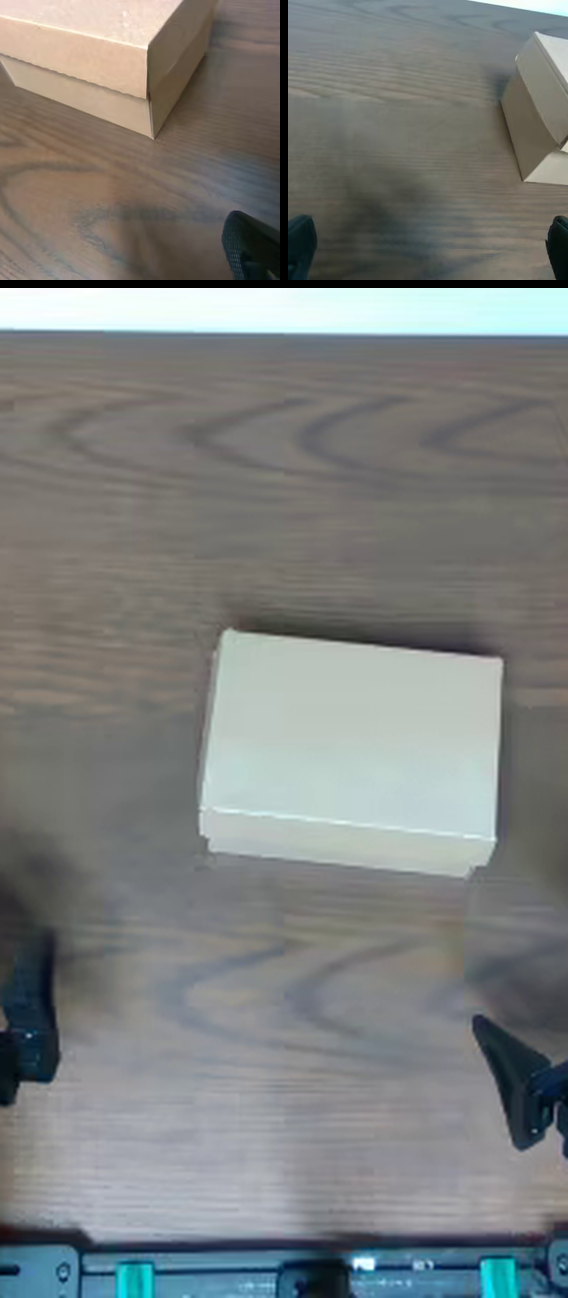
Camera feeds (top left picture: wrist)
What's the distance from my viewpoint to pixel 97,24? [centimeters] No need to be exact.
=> Depth: 17 centimeters.
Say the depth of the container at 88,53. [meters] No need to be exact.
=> 0.17 meters or so.
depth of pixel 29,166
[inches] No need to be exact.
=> Its depth is about 9 inches.
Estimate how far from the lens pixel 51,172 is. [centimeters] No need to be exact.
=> Approximately 23 centimeters.
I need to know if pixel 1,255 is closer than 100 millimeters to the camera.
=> no
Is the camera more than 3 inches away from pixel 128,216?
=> yes
